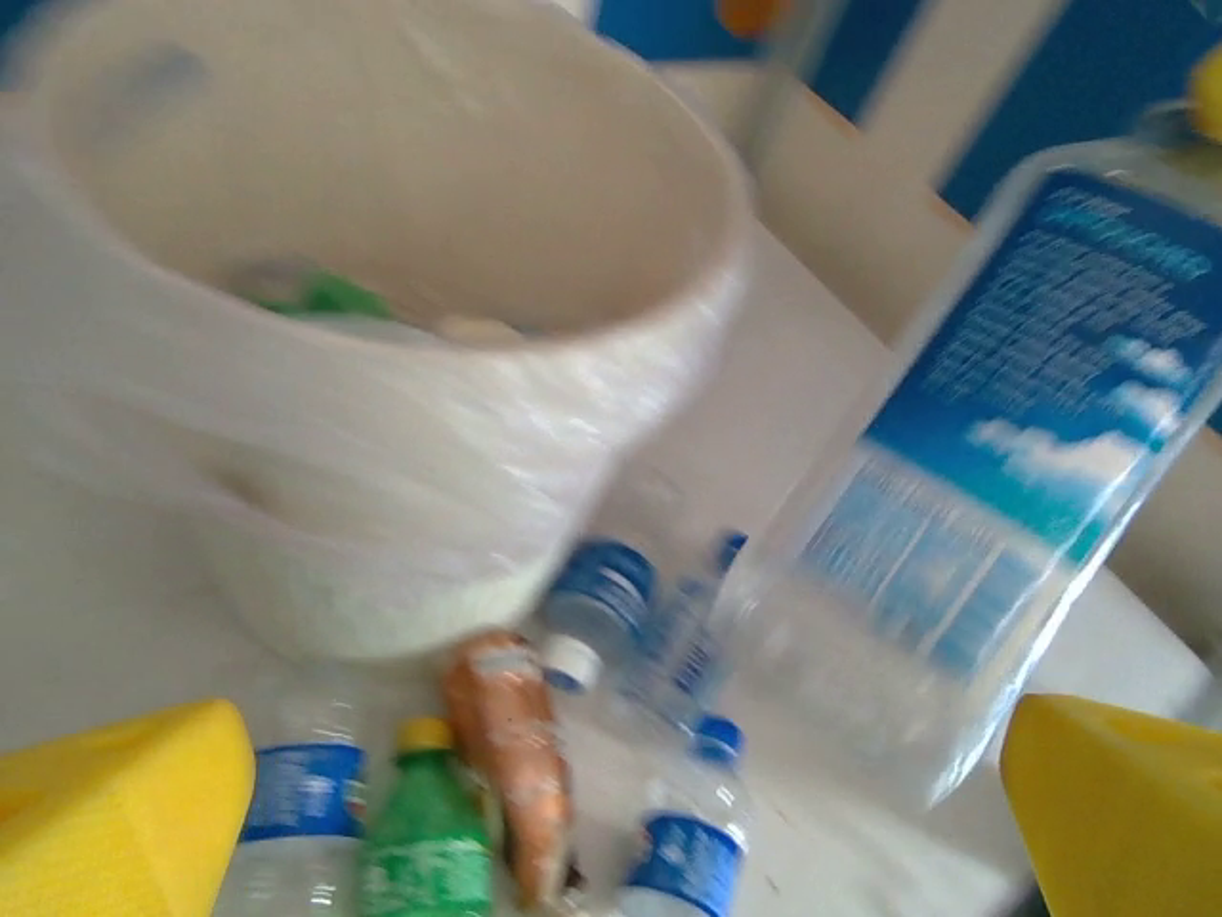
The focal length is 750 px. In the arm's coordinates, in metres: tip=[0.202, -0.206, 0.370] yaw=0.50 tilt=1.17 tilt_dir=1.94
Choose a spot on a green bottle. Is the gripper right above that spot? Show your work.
Green bottle: pixel (426, 858)
Where the gripper would land: below the picture
Offset right in the picture ≈ -0.006 m
Offset up in the picture ≈ 0.047 m
Picture right, in the arm's axes = (cos(yaw), sin(yaw)) = (cos(0.50), sin(0.50)) = (0.878, 0.479)
Picture up, in the arm's axes = (-sin(yaw), cos(yaw)) = (-0.479, 0.878)
Move = offset right × picture right + offset up × picture up = -0.006 × (0.878, 0.479) + 0.047 × (-0.479, 0.878) = (-0.028, 0.038) m
Goal = tip + move = (0.202, -0.206) + (-0.028, 0.038) = (0.174, -0.168) m
Distance to move = √((-0.028)² + 0.038²) = 0.047 m
Lined up (within 0.02 m)? 0.047 ≥ 0.02, so no
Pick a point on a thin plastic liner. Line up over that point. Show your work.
Thin plastic liner: pixel (468, 157)
Where the gripper would land: below the picture
Offset right in the picture ≈ -0.047 m
Offset up in the picture ≈ 0.370 m
Picture right, in the arm's axes = (cos(yaw), sin(yaw)) = (cos(0.50), sin(0.50)) = (0.878, 0.479)
Picture up, in the arm's axes = (-sin(yaw), cos(yaw)) = (-0.479, 0.878)
Move = offset right × picture right + offset up × picture up = -0.047 × (0.878, 0.479) + 0.370 × (-0.479, 0.878) = (-0.218, 0.302) m
Goal = tip + move = (0.202, -0.206) + (-0.218, 0.302) = (-0.016, 0.096) m
Distance to move = √((-0.218)² + 0.302²) = 0.372 m
Lined up already (within 0.02 m)? 0.372 ≥ 0.02, so no
